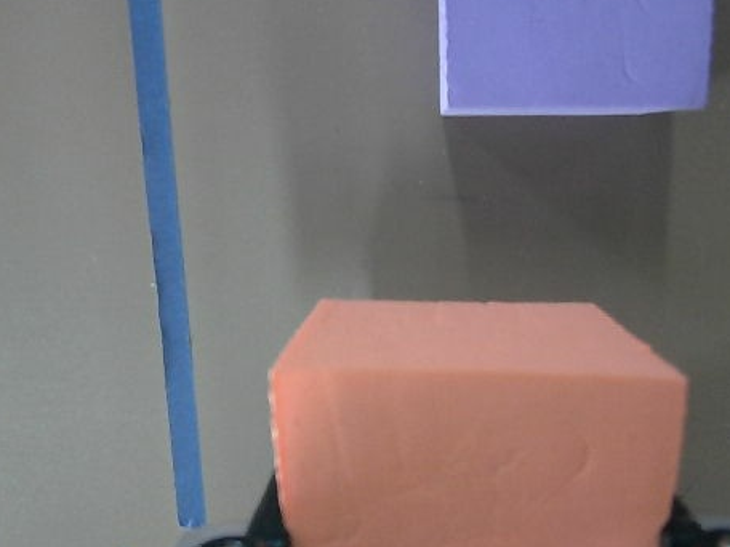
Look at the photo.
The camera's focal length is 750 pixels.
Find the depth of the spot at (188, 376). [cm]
~25.8 cm

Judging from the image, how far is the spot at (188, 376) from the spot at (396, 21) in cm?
~13.5 cm

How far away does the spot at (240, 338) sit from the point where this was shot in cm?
~25.3 cm

